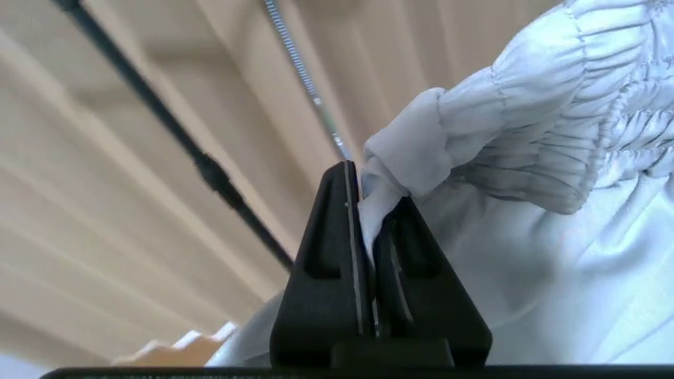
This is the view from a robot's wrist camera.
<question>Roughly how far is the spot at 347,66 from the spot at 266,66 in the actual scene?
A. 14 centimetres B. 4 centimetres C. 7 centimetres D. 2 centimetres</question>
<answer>A</answer>
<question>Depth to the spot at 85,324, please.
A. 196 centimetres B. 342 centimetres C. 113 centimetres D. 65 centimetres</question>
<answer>C</answer>
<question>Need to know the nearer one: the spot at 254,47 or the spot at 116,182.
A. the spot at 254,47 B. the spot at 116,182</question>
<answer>A</answer>
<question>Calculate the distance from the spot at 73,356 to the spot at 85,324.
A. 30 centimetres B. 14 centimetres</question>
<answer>A</answer>
